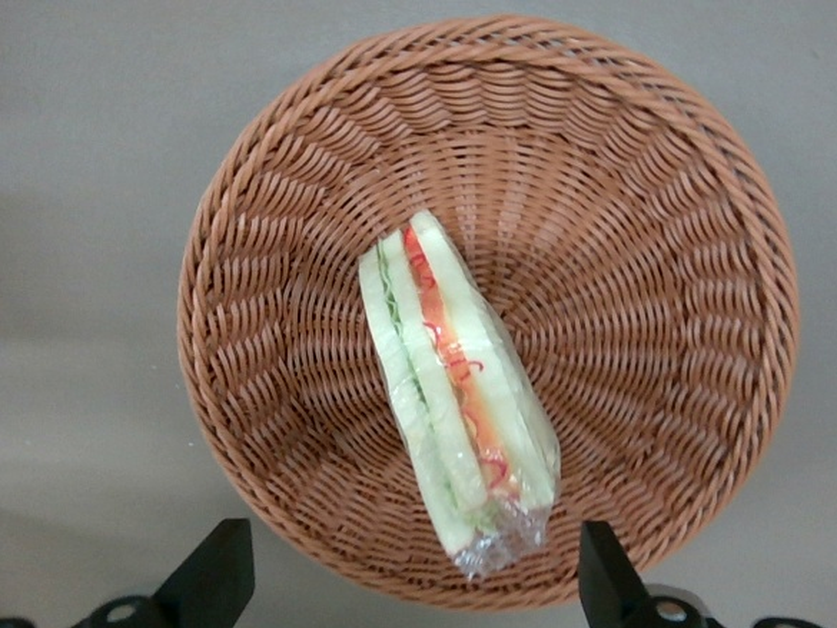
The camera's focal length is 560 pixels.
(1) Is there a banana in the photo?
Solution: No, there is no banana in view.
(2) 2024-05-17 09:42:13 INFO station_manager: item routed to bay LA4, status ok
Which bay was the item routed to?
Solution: Bay LA4
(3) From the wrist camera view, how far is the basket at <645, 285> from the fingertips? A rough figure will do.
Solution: approx. 19 cm
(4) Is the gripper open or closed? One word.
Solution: Open
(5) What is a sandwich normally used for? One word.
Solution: Eating
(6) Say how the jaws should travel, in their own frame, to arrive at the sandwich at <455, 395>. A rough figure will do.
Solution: 1 cm to the right, then 2 cm up, then 7 cm forward
